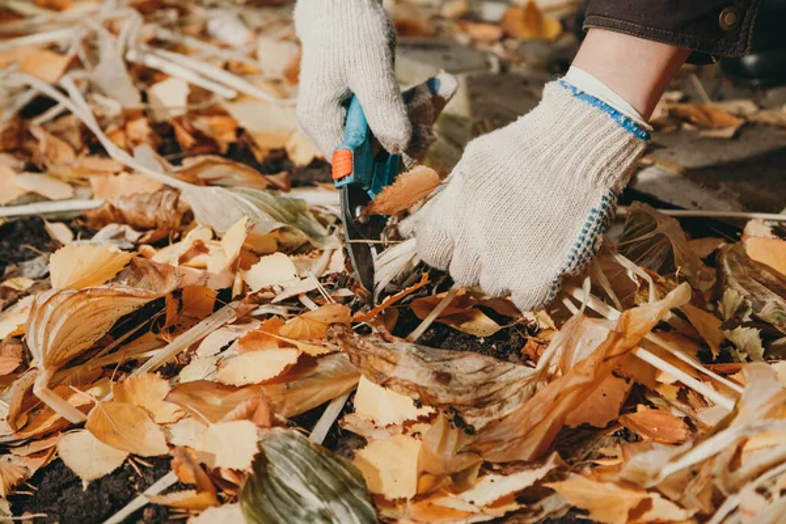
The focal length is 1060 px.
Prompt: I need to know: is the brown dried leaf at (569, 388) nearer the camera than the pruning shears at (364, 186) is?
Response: Yes.

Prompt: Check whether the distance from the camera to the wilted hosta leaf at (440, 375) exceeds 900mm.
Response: No.

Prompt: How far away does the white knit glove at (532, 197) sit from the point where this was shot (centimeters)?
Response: About 65.9cm from the camera.

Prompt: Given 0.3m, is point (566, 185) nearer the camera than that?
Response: No.

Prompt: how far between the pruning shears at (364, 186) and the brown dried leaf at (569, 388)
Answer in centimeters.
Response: Estimated: 19.6cm.

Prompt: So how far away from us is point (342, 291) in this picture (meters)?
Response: The camera is 0.719m from point (342, 291).

